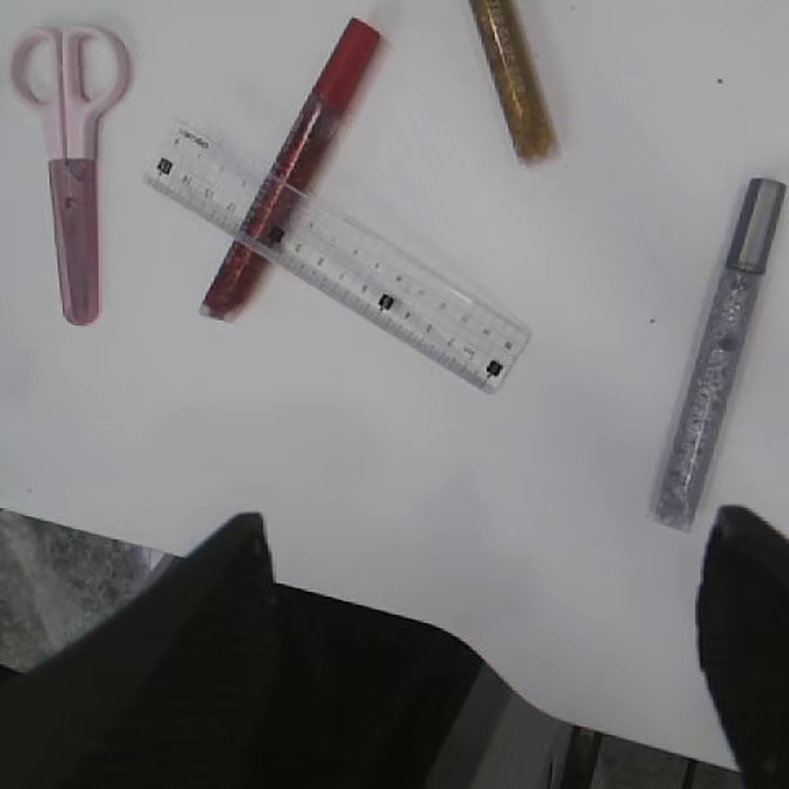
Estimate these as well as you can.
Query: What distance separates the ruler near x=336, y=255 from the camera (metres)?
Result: about 0.315 m
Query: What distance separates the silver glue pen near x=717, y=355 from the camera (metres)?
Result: about 0.288 m
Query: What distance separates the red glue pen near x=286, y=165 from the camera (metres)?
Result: about 0.312 m
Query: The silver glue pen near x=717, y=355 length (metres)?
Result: about 0.127 m
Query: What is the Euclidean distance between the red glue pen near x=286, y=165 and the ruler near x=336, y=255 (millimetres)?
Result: about 39 mm
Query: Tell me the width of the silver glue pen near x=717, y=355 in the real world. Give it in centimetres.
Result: about 1.4 cm
